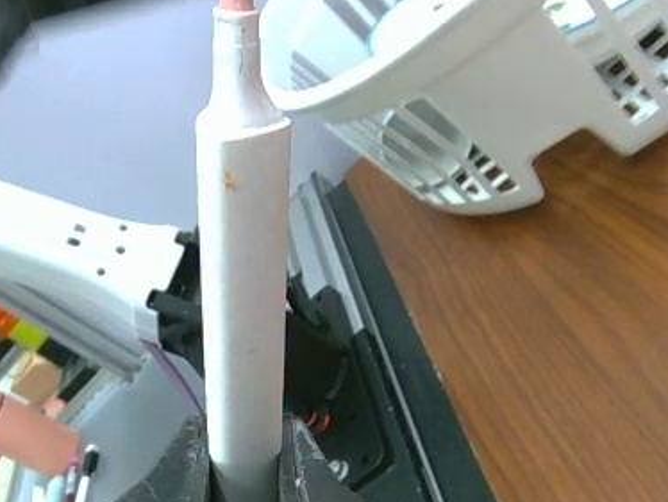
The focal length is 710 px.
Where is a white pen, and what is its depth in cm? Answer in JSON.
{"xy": [242, 131], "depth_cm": 8.6}
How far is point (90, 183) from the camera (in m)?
0.71
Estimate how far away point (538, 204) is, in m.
0.45
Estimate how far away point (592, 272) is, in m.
0.39
